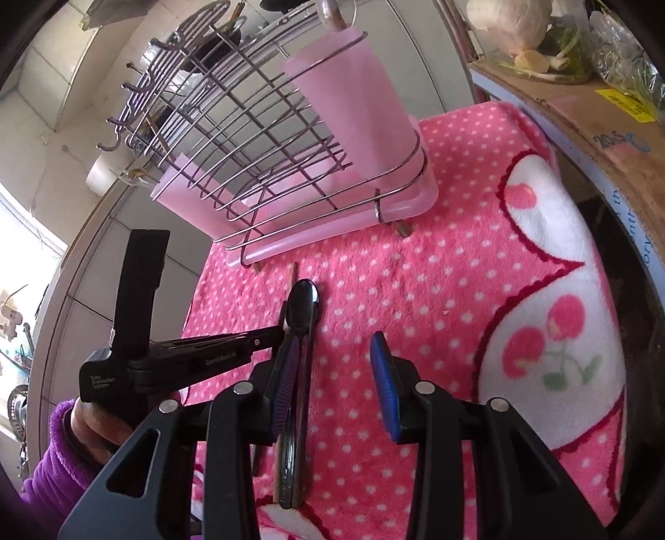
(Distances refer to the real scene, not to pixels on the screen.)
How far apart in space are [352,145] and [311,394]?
0.197 metres

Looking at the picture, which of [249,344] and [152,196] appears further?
[152,196]

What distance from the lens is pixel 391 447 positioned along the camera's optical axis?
0.141 meters

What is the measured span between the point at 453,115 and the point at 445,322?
0.255 meters

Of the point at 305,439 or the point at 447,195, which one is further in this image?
the point at 447,195

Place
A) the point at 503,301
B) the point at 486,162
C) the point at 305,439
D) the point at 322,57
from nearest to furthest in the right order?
the point at 322,57 < the point at 503,301 < the point at 305,439 < the point at 486,162

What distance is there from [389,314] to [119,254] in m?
0.992

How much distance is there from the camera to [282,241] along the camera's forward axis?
0.259m

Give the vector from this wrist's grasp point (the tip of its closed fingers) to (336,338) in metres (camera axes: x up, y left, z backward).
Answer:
(-0.017, -0.001, -0.078)

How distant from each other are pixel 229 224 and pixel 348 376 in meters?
0.213

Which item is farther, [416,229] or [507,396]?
[416,229]

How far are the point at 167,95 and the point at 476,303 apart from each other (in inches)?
71.53

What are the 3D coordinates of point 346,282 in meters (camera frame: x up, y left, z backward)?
(-0.008, -0.011, -0.233)

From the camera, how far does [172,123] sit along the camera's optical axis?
2.492 feet

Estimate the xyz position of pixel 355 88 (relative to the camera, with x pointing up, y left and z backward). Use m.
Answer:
(0.113, -0.013, -0.125)

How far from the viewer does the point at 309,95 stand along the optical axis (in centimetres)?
13.5

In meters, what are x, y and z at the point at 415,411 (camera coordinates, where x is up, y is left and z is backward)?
(-0.045, -0.027, -0.072)

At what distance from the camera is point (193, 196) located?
0.237m

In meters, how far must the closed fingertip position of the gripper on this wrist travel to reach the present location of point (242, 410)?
0.070

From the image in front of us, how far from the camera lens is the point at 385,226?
23.8 centimetres

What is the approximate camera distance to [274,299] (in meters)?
0.277

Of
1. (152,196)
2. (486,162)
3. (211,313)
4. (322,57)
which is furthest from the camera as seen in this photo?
(211,313)

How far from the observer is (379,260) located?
0.222 meters

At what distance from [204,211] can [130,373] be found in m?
0.201

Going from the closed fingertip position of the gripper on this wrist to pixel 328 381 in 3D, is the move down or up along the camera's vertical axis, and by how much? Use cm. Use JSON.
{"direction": "down", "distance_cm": 5.0}

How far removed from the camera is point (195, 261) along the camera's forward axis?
104.4 centimetres

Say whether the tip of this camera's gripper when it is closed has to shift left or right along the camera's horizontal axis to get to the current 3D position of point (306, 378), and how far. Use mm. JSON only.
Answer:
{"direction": "left", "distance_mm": 24}
